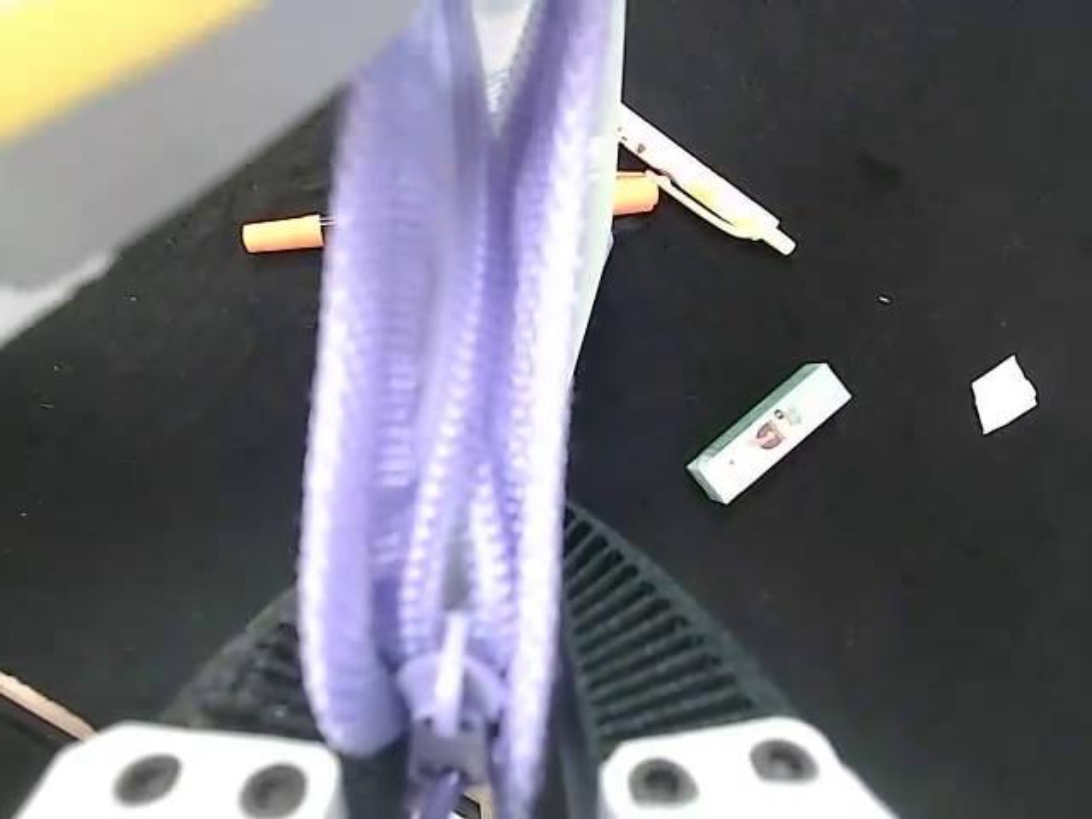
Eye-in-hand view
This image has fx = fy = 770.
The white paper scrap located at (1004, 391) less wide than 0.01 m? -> no
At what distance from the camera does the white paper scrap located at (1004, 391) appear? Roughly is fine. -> I'd say 29 cm.
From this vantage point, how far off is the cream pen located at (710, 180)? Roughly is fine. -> I'd estimate 28 cm.
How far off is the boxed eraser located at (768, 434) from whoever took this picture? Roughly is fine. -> It's about 28 cm away.
